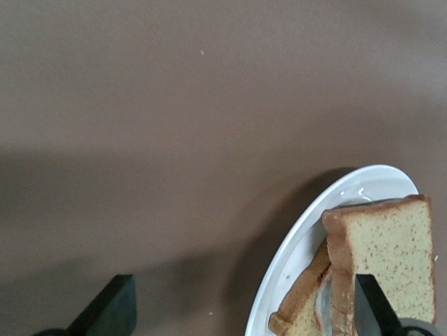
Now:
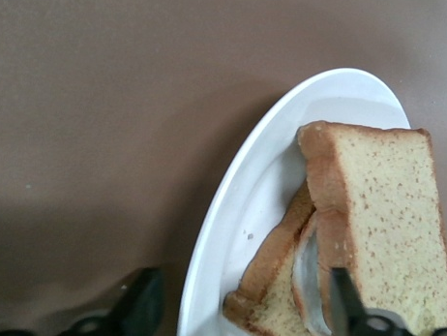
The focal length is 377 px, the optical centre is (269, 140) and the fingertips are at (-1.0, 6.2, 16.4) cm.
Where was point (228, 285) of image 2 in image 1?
[272, 309]
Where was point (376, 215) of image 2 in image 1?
[374, 272]
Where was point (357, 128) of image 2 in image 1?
[365, 211]
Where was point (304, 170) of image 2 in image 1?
[326, 235]
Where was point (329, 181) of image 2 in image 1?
[341, 252]
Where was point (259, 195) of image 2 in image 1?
[296, 249]
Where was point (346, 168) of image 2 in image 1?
[354, 242]
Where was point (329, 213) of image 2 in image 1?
[340, 271]
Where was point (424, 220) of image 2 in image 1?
[416, 268]
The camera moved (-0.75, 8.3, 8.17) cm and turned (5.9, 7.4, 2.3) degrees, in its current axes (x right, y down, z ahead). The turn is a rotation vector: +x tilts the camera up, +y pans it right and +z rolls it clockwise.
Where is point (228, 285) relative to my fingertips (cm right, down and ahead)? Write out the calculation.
In image 1: (272, 309)
Lens distortion: small
Corrected for the turn = (272, 309) rotated by (-5.9, -7.4, -2.3) degrees = (230, 360)
Parallax in y = 360 - 285 = 75 px
Pixels from centre = 360 - 140 = 220 px
Depth = (focal length * move down - pixels from centre * move ahead) / parallax = (377 * 8.3 - 220 * 8.17) / 75 = (3129.1 - 1797.4) / 75 = 1331.7 / 75 = 17.8 cm
Right of the camera = (x - centre x) * depth / focal length = (228 - 269) * 17.8 / 377 = -1.9 cm
Down from the camera = (y - centre y) * depth / focal length = (285 - 140) * 17.8 / 377 = 6.8 cm
Offset = (right, down, depth) - fingertips = (-1.9, 6.8, 17.8) - (-1.0, 6.2, 16.4) = (-0.9, 0.6, 1.4) cm
Between the fingers? maybe
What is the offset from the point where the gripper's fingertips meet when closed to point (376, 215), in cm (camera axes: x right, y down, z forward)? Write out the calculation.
In image 1: (374, 272)
Lens distortion: small
Corrected for the turn = (374, 272) rotated by (-5.9, -7.4, -2.3) degrees = (332, 309)
Parallax in y = 309 - 215 = 94 px
Pixels from centre = 309 - 140 = 169 px
Depth = (focal length * move down - pixels from centre * move ahead) / parallax = (377 * 8.3 - 169 * 8.17) / 94 = (3129.1 - 1380.73) / 94 = 1748.37 / 94 = 18.6 cm
Right of the camera = (x - centre x) * depth / focal length = (376 - 269) * 18.6 / 377 = 5.3 cm
Down from the camera = (y - centre y) * depth / focal length = (215 - 140) * 18.6 / 377 = 3.7 cm
Offset = (right, down, depth) - fingertips = (5.3, 3.7, 18.6) - (-1.0, 6.2, 16.4) = (6.3, -2.5, 2.2) cm
Between the fingers? no
